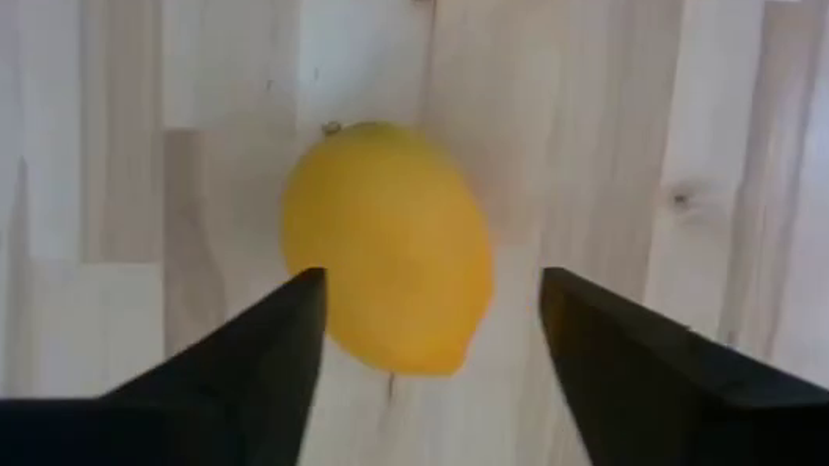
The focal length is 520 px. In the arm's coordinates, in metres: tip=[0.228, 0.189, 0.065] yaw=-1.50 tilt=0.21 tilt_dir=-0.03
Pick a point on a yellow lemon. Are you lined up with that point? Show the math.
Yellow lemon: pixel (385, 225)
Where the gripper would land: (436, 264)
Gap right in the picture: about -0.014 m
Gap up in the picture: about 0.011 m
Picture right, in the arm's axes = (cos(yaw), sin(yaw)) = (cos(-1.50), sin(-1.50)) = (0.071, -0.997)
Picture up, in the arm's axes = (-sin(yaw), cos(yaw)) = (0.997, 0.071)
Move = gap right * picture right + gap up * picture up = -0.014 * (0.071, -0.997) + 0.011 * (0.997, 0.071) = (0.010, 0.015) m
Target = tip + move = (0.228, 0.189) + (0.010, 0.015) = (0.238, 0.204) m
Length of the move = sqrt(0.010^2 + 0.015^2) = 0.018 m
Lined up (within 0.02 m)? 0.018 < 0.02, so yes
